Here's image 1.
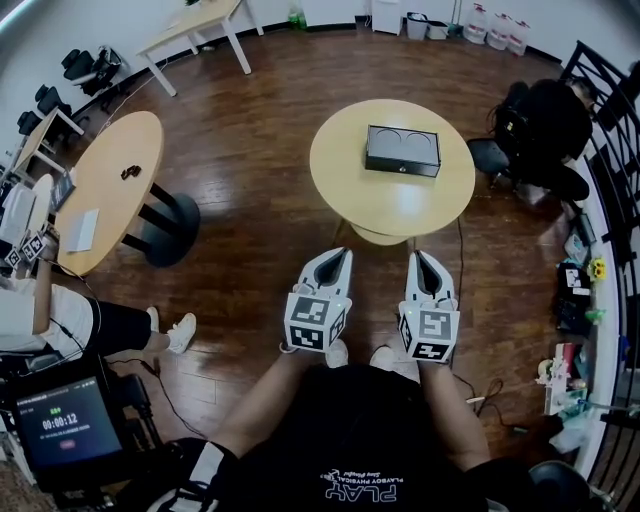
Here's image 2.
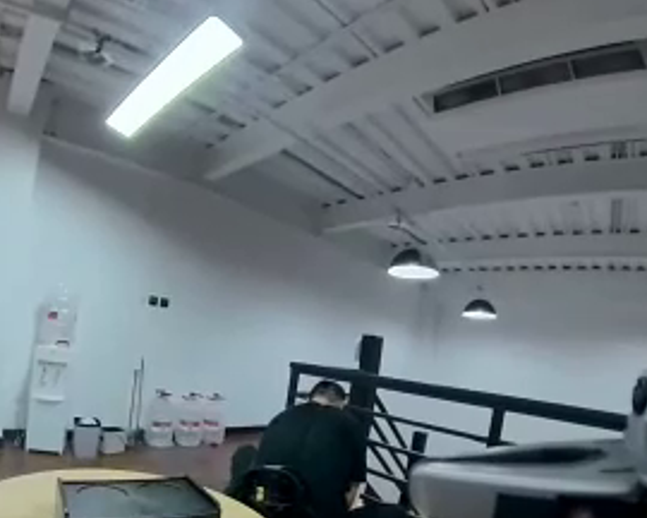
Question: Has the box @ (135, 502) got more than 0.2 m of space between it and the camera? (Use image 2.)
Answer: Yep

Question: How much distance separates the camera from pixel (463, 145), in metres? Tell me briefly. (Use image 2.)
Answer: About 2.92 m from the camera.

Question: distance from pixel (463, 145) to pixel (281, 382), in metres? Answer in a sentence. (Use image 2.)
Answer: The distance is about 3.08 m.

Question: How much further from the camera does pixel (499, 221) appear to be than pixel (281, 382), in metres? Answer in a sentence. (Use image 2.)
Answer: My estimate is 0.87 m.

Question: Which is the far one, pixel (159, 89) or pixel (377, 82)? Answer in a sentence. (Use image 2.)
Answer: Pixel (377, 82) is the farther one.

